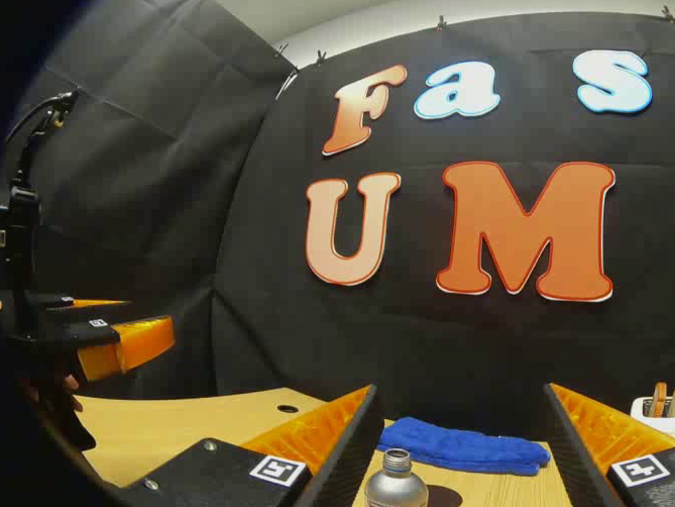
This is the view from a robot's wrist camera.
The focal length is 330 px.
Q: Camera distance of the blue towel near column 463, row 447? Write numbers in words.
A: forty-eight centimetres
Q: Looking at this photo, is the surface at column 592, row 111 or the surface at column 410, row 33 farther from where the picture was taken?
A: the surface at column 410, row 33
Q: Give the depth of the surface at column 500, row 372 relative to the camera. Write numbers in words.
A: fifty-four centimetres
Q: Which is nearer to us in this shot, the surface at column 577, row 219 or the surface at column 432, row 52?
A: the surface at column 577, row 219
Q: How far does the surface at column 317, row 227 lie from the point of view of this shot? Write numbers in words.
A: eighty-nine centimetres
